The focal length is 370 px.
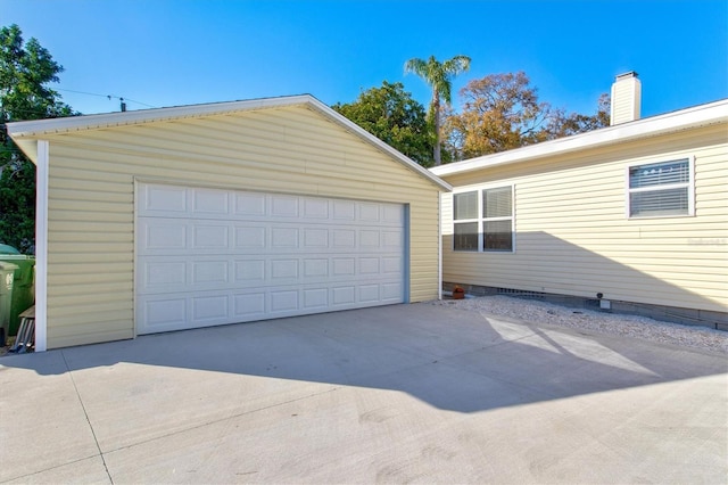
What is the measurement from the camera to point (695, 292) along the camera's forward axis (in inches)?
250

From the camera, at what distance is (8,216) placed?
12.1 m

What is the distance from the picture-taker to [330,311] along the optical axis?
737 cm

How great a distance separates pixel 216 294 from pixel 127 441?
3.63 meters

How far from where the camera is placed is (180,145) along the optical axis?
18.8ft

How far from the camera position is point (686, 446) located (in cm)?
254

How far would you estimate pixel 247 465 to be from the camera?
2320 millimetres

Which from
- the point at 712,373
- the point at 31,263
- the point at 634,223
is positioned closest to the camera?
the point at 712,373

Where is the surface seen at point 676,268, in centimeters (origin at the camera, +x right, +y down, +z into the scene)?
(553, 45, 656)

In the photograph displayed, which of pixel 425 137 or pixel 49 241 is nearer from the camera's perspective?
pixel 49 241

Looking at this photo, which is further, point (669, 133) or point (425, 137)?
point (425, 137)

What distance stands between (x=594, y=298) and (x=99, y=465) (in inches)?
333

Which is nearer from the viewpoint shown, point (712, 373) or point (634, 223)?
point (712, 373)

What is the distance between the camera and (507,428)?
9.11ft

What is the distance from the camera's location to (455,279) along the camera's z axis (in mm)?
10492

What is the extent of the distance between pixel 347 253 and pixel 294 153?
7.33 feet

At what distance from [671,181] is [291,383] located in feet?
23.9

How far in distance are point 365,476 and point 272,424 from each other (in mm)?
962

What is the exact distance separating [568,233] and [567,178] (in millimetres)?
1223

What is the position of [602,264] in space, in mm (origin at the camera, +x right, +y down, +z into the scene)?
(4871, 453, 7570)

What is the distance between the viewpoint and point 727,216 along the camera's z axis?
598cm

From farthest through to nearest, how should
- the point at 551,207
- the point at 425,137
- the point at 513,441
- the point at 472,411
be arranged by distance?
the point at 425,137, the point at 551,207, the point at 472,411, the point at 513,441

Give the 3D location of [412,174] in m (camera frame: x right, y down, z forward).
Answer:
(1.11, -1.55, 8.51)
